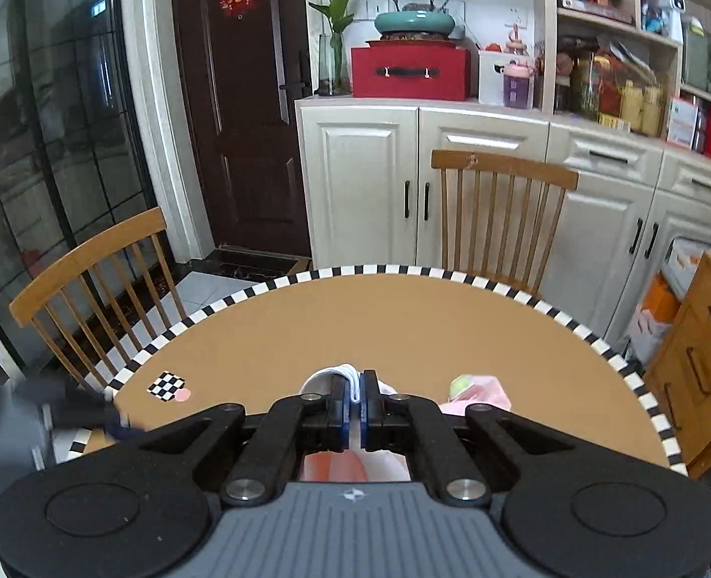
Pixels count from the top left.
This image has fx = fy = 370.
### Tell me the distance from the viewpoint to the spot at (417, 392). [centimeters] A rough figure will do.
It's about 49 cm away.

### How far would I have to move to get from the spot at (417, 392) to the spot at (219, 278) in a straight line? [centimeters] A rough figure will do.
Looks like 187 cm.

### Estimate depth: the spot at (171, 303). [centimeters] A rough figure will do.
195 cm, roughly.

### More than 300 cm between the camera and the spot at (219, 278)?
No

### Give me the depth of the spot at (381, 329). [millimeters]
595 mm.

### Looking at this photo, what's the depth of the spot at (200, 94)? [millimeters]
It's 1839 mm away.

